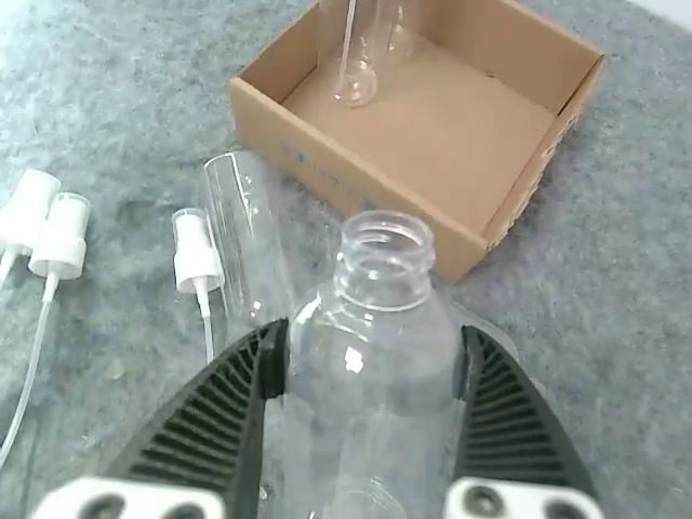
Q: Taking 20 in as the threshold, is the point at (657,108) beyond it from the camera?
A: no
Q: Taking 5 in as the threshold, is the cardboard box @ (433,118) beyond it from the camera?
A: yes
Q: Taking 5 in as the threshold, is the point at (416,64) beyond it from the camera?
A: yes
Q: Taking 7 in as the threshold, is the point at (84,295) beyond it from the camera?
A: yes
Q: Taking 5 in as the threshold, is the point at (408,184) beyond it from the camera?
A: yes
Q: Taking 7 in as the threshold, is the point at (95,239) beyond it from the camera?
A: yes
